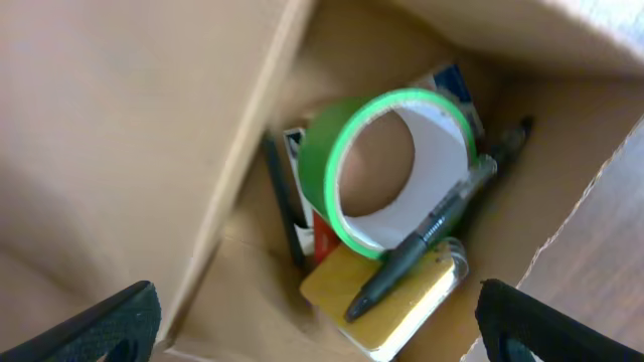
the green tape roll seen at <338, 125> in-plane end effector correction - 8mm to the right, 27mm up
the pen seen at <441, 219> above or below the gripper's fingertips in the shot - above
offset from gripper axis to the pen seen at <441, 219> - 63mm to the right, 21mm down
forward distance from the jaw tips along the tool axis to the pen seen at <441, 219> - 75mm
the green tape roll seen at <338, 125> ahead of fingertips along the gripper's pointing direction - 84mm
